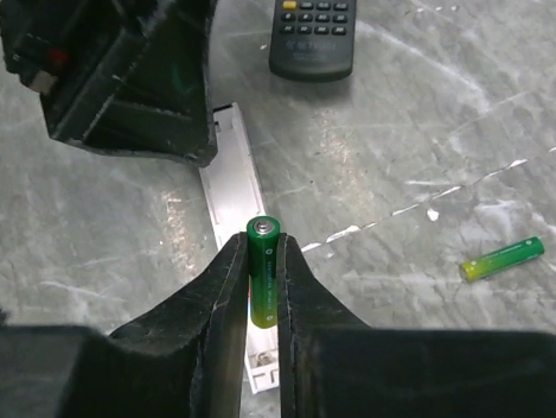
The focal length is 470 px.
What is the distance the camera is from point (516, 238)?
0.830 ft

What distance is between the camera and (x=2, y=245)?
0.282 meters

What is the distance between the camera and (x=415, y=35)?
277 millimetres

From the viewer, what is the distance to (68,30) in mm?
164

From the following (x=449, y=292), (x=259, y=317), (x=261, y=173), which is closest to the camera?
(x=259, y=317)

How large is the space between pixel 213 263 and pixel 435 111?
0.198m

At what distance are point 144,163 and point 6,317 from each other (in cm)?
12.0

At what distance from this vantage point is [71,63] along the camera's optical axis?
0.171 meters

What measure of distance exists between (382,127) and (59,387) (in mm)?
255

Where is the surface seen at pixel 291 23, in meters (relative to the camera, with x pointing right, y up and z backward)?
(0.007, 0.105, -0.260)

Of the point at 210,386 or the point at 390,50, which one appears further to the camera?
the point at 390,50

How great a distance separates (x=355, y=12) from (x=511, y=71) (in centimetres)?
9.9

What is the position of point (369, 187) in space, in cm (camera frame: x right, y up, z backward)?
(5.2, 1.3, -26.5)

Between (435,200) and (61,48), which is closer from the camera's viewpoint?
(61,48)

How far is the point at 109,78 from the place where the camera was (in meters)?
0.160

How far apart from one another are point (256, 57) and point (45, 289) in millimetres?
187

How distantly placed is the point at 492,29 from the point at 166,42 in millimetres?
203

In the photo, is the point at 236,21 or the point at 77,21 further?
the point at 236,21

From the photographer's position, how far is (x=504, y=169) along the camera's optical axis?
0.259 m

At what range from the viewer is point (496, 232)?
0.835 ft

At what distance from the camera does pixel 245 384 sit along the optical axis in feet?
0.835

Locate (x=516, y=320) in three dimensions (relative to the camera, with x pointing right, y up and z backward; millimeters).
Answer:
(126, -58, -246)

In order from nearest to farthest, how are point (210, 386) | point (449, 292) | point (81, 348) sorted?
1. point (81, 348)
2. point (210, 386)
3. point (449, 292)
